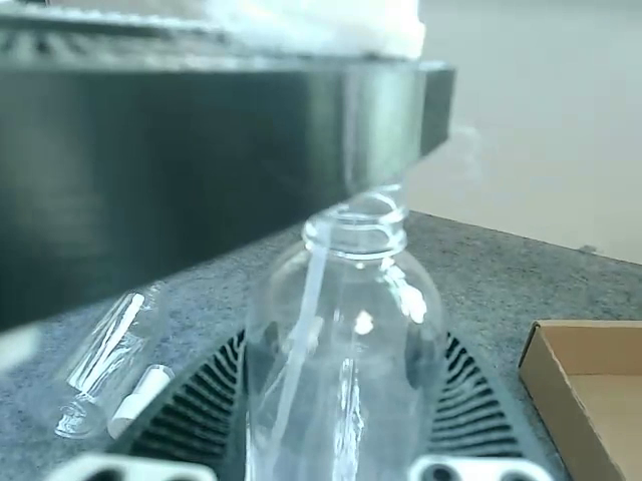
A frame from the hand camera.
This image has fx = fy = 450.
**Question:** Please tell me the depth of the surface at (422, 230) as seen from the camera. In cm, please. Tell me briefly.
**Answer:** Looks like 45.1 centimetres.

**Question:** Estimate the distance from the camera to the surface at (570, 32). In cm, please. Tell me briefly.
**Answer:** About 36.0 centimetres.

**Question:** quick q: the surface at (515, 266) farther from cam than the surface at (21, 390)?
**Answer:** Yes.

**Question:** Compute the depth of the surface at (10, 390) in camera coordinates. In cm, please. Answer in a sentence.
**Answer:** It's 26.4 centimetres away.

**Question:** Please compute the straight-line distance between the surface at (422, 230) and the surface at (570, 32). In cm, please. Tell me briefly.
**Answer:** Roughly 20.6 centimetres.

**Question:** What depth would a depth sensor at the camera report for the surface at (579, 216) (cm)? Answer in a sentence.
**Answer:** The camera is 41.7 centimetres from the surface at (579, 216).

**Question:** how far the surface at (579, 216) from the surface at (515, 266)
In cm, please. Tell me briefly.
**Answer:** Around 8.0 centimetres.

